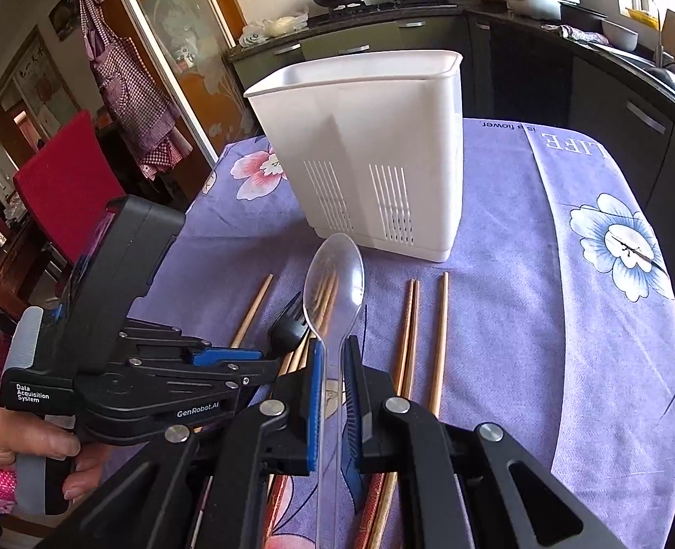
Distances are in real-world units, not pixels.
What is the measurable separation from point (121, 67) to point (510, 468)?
1381mm

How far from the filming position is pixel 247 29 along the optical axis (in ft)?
4.294

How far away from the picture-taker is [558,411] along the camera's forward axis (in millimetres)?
146

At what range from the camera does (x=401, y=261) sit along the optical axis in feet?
0.833

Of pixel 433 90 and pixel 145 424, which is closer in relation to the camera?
pixel 145 424

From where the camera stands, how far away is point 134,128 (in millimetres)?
914

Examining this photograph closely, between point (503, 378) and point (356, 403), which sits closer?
point (356, 403)

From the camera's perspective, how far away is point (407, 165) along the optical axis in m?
0.175

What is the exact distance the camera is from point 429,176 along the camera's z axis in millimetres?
174

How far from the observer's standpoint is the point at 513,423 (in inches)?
6.05

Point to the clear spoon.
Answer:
[336, 276]

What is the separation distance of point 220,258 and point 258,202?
0.091 metres

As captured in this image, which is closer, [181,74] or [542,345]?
[542,345]

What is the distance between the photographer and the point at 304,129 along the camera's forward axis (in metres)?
0.185

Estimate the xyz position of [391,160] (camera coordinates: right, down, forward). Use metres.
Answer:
(0.034, -0.071, 0.177)

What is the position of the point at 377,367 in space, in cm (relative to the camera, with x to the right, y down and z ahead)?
(2.8, 6.5, 20.5)

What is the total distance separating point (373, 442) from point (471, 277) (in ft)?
0.620

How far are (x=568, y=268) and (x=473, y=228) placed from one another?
0.097 metres
